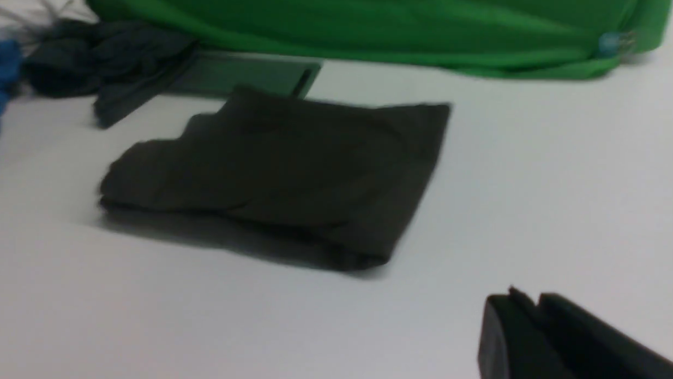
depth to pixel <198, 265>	51.0 cm
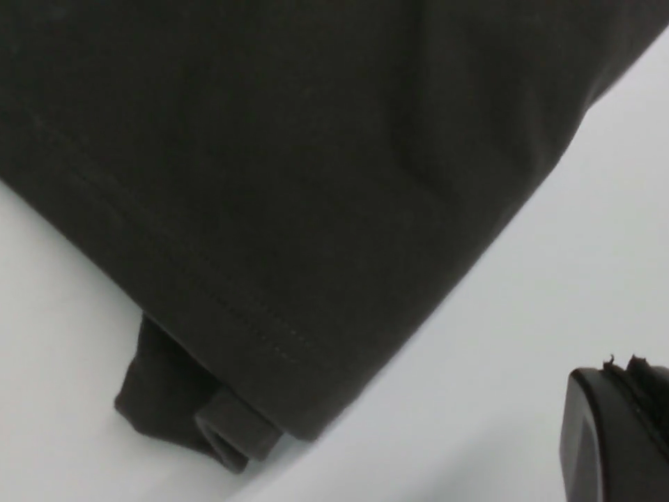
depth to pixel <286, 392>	20.0 cm
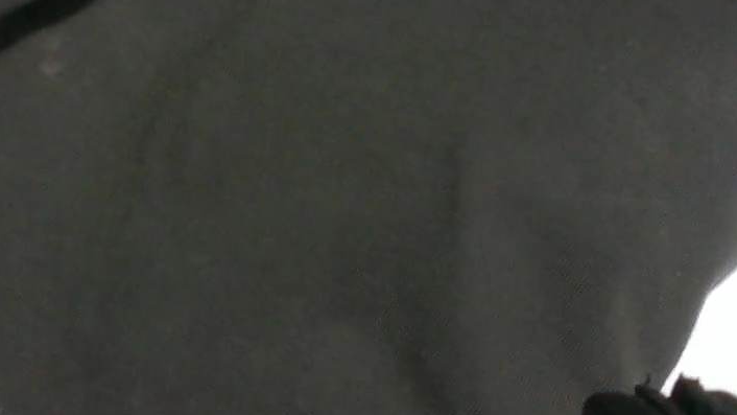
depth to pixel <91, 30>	23.8 cm
